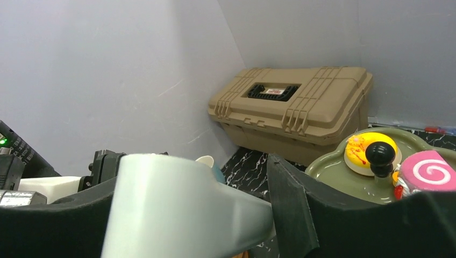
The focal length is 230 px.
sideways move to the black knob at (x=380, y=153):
Right by 17.8 centimeters.
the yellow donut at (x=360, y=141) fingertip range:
26.5 centimeters.
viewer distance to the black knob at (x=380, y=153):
25.6 centimeters.
